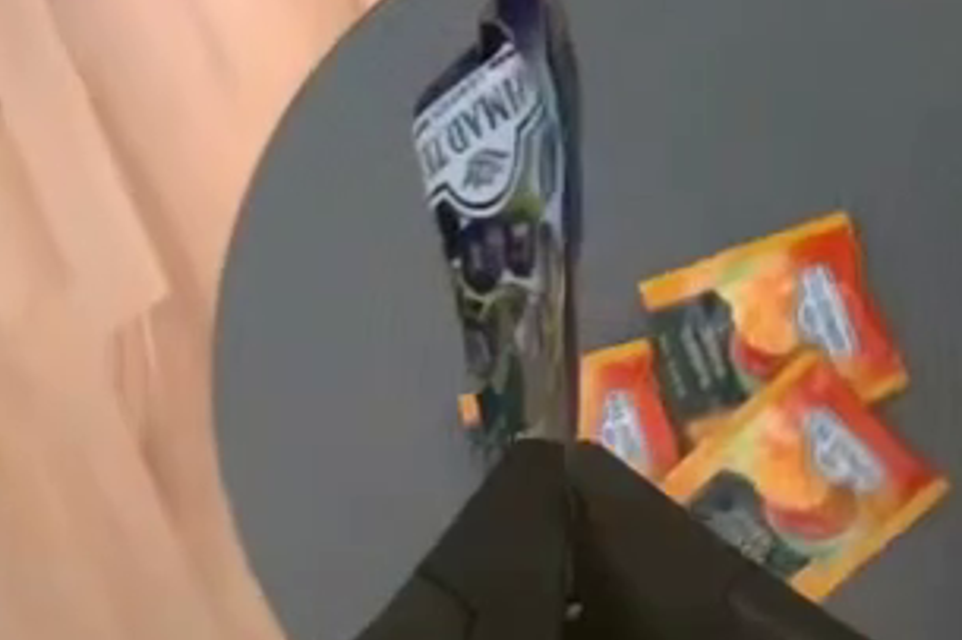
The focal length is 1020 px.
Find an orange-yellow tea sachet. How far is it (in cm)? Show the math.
Pixel: (802, 483)
Edges: (736, 416), (873, 552)
Size in the image = √((873 − 736)² + (552 − 416)²) = 193 px
Physical size ≈ 6.3 cm
Distance = focal length × physical size / size in the image = 1020 × 6.3 / 193 = 33.3 cm
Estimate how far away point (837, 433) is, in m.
0.348
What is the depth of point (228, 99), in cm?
45.1
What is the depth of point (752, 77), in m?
0.374
